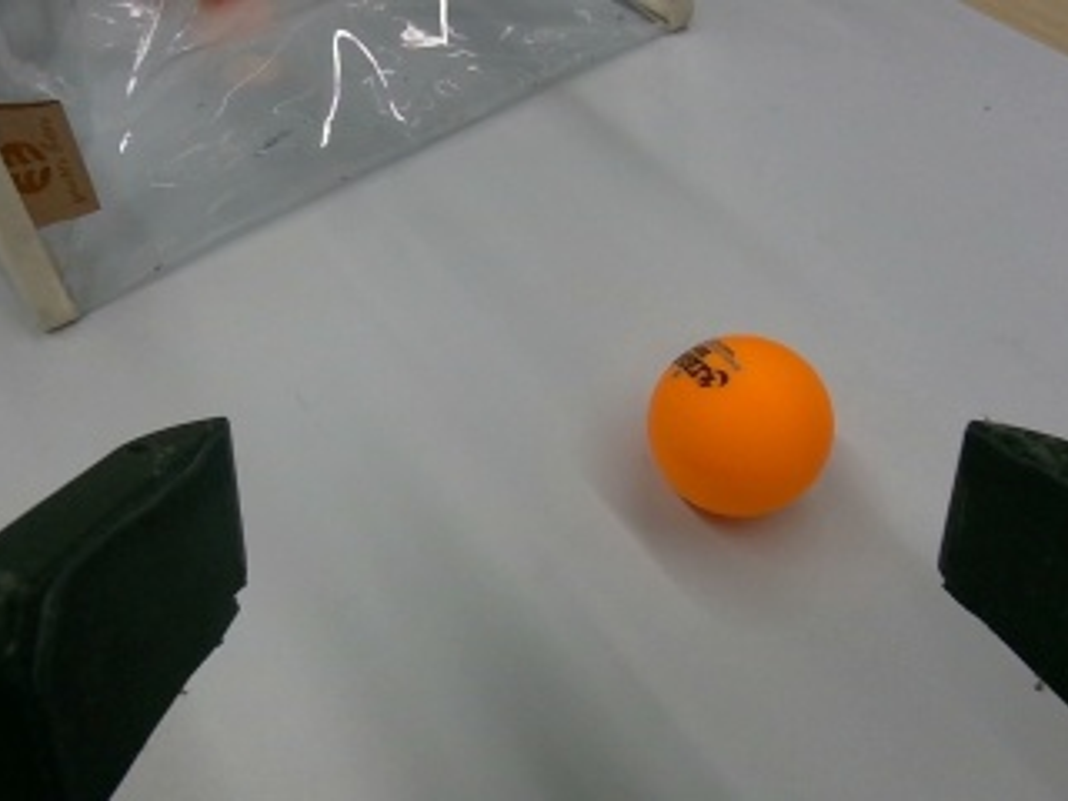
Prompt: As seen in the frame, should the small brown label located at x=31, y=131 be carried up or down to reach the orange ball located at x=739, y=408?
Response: Down.

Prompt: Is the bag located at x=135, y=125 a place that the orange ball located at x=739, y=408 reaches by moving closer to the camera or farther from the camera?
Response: Farther.

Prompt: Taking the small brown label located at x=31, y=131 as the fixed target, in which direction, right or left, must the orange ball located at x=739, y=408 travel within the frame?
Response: Left.

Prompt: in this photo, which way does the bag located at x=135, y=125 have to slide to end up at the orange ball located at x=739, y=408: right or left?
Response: Right.

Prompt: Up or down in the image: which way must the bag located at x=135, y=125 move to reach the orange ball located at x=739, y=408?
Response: Down.

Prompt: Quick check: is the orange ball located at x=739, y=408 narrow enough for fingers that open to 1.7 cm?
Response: No.

